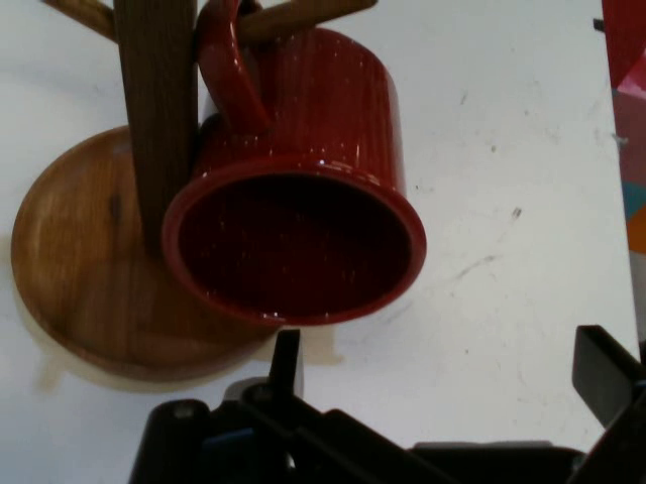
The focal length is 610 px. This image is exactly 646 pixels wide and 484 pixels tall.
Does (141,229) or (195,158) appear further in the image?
(141,229)

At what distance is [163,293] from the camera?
0.298m

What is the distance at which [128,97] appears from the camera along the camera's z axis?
0.704ft

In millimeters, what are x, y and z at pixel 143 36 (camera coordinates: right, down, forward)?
(-57, -65, 194)

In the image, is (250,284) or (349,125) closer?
(349,125)

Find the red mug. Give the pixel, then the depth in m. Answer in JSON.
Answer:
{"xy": [303, 202], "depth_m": 0.307}

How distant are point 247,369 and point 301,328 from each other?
35 mm

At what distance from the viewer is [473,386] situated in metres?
0.307

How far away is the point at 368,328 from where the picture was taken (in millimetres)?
315

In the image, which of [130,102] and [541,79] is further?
[541,79]

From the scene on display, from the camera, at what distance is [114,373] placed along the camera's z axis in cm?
28.2

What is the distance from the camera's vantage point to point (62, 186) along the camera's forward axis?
0.319 meters

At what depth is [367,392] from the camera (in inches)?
11.67

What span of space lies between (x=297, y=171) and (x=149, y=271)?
0.441 ft

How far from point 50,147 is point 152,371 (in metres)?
0.150

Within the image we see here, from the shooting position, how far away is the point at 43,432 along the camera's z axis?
26.5cm

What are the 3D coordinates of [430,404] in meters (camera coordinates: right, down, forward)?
(0.052, 0.080, 0.298)

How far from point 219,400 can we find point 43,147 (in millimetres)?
177
